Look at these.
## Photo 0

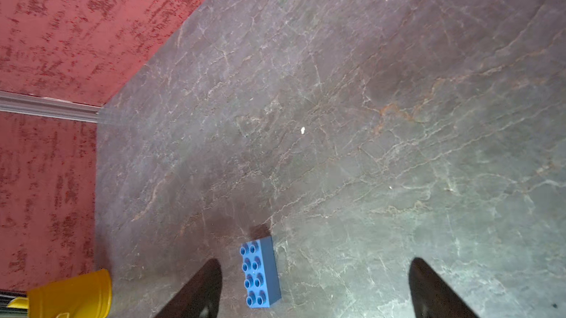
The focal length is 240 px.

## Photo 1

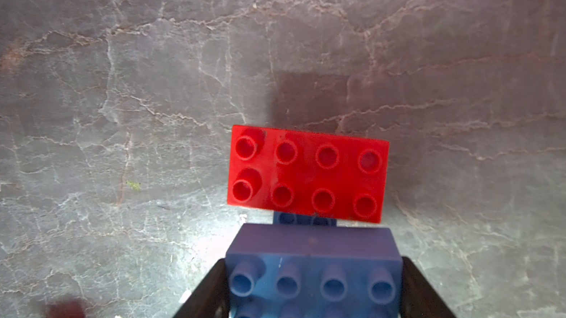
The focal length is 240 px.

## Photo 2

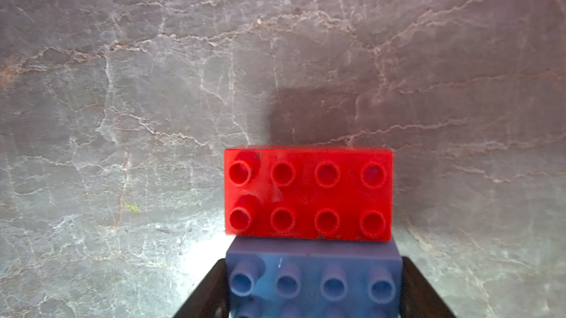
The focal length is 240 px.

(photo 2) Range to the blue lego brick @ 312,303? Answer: Close to 86mm.
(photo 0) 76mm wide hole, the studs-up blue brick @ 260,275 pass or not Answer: yep
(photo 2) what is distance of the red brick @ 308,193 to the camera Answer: That's 89mm.
